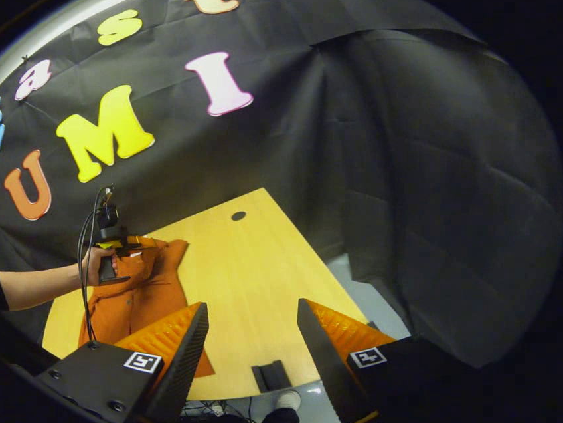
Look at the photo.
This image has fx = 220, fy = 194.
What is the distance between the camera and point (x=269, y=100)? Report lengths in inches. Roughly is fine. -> Estimated at 29 in.
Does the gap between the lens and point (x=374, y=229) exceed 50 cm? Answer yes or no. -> Yes
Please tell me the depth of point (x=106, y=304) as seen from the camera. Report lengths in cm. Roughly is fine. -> It's roughly 45 cm from the lens.
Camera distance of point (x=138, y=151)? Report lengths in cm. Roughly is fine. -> About 63 cm from the camera.
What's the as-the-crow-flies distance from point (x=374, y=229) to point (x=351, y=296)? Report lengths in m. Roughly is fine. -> Approximately 0.48 m.
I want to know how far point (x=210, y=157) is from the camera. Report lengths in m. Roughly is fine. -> 0.76 m from the camera.
